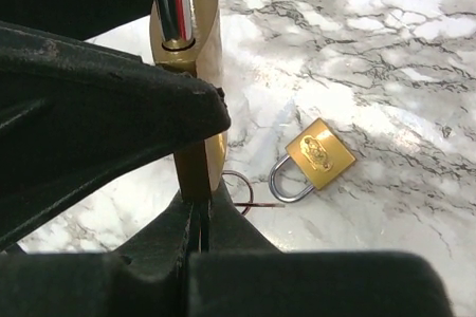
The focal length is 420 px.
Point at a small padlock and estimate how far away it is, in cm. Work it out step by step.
Location: (322, 157)
Edges: (273, 194), (338, 138)
Apparent size = sqrt((338 - 273)^2 + (194 - 138)^2) = 86 px
Real size ≈ 5.8 cm
Distance = focal length * real size / apparent size = 420 * 5.8 / 86 = 28.3 cm
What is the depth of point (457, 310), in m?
0.222
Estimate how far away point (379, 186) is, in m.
0.253
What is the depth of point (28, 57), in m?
0.068
